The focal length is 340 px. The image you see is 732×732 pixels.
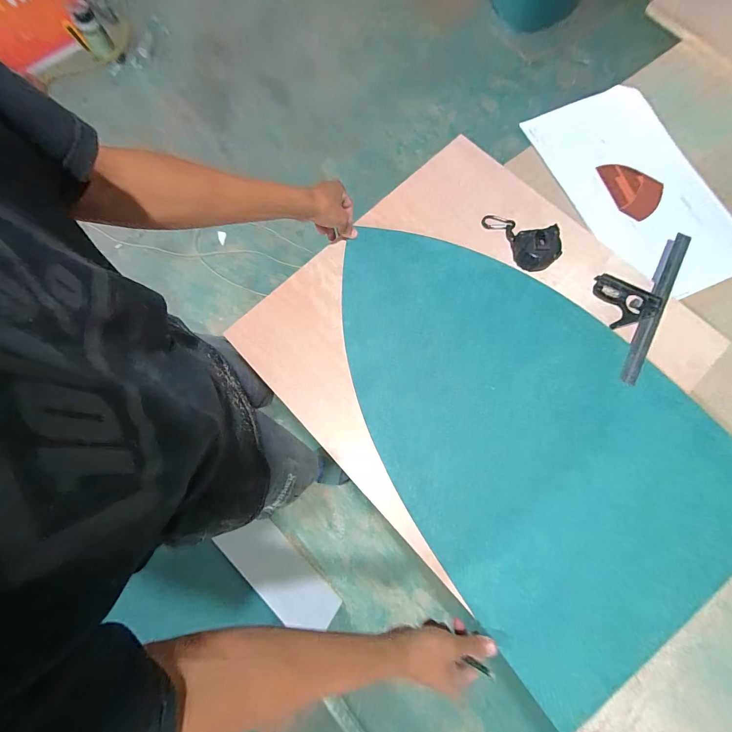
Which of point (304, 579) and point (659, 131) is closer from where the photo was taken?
point (659, 131)

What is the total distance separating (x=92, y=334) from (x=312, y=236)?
1.396 m

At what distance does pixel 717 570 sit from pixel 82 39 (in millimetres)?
3076

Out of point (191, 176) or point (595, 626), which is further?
point (595, 626)

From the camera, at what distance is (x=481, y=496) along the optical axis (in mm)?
506

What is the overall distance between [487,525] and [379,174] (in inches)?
69.75

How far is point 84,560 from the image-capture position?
21.3 cm

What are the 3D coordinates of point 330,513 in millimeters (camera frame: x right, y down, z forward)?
(-134, 551, 1260)

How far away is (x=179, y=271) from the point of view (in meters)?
1.474

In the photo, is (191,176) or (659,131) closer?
(191,176)

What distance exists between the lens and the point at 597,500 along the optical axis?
0.487 meters

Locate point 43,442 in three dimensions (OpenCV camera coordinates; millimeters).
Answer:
(-190, 45, 200)

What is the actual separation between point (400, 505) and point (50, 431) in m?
0.424

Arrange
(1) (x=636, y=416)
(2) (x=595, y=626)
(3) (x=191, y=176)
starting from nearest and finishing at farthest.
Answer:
(3) (x=191, y=176)
(2) (x=595, y=626)
(1) (x=636, y=416)

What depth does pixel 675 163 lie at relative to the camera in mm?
623

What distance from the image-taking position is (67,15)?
1.699 meters

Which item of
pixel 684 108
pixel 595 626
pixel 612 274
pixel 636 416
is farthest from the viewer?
pixel 684 108

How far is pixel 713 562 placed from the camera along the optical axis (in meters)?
0.462

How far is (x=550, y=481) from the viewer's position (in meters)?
0.500

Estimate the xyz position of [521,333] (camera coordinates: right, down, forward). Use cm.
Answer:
(25.5, -5.3, 55.3)

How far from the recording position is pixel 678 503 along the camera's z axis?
0.478m

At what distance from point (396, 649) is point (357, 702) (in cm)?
106.7

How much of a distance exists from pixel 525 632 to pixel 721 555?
0.953 ft
